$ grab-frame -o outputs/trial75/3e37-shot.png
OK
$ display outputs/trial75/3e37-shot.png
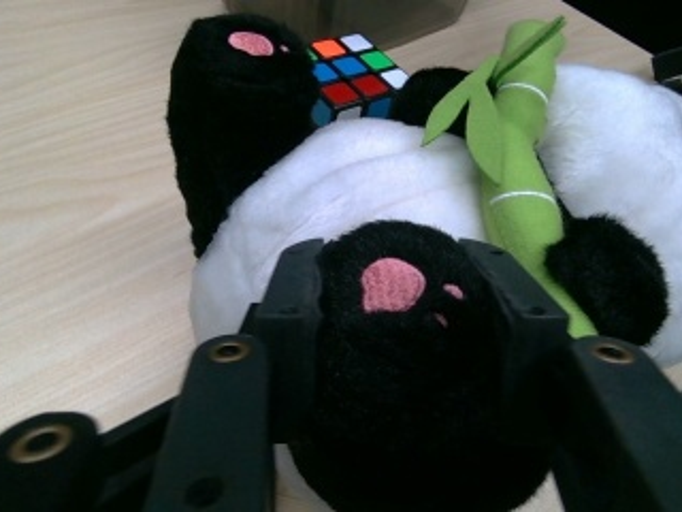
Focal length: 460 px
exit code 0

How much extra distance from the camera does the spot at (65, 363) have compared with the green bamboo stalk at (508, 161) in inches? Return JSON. {"value_in": 2.4}
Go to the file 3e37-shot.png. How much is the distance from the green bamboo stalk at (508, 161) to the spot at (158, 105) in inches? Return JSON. {"value_in": 9.4}
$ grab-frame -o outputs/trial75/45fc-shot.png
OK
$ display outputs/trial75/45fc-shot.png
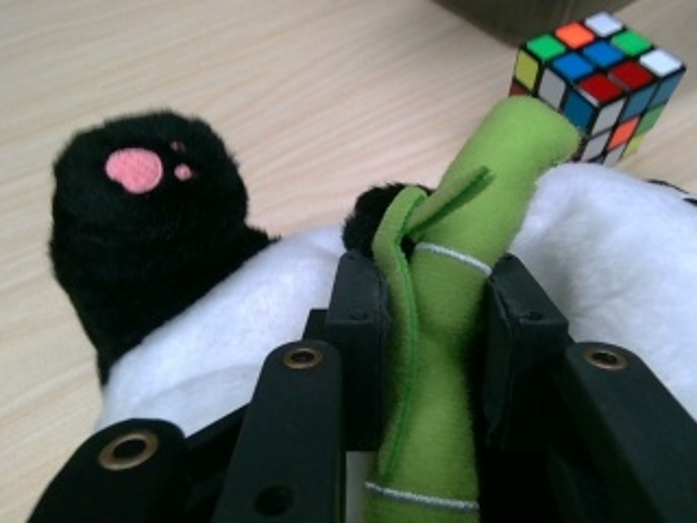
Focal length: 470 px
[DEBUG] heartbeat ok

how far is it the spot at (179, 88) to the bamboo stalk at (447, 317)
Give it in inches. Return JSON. {"value_in": 11.7}
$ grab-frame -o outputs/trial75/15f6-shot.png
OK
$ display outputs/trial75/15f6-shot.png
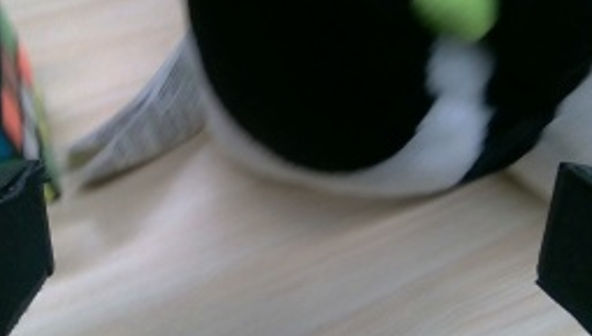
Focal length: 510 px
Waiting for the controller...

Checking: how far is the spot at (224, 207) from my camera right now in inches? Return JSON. {"value_in": 7.3}
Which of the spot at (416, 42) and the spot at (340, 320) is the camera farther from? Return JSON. {"value": "spot at (340, 320)"}
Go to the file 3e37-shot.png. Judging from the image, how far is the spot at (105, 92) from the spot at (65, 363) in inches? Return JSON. {"value_in": 7.1}
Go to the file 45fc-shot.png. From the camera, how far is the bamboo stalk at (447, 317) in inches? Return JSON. {"value_in": 3.5}
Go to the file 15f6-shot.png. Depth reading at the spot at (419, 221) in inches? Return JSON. {"value_in": 7.7}
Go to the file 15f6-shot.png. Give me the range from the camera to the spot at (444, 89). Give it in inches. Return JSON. {"value_in": 5.5}
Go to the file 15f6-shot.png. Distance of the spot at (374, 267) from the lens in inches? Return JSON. {"value_in": 7.2}
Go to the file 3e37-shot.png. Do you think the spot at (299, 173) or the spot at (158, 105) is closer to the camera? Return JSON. {"value": "spot at (299, 173)"}
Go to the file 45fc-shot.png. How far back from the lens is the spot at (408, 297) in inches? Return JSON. {"value_in": 3.5}
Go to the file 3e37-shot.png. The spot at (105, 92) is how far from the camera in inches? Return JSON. {"value_in": 11.4}
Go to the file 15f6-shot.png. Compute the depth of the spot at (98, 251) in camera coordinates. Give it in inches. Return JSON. {"value_in": 6.8}
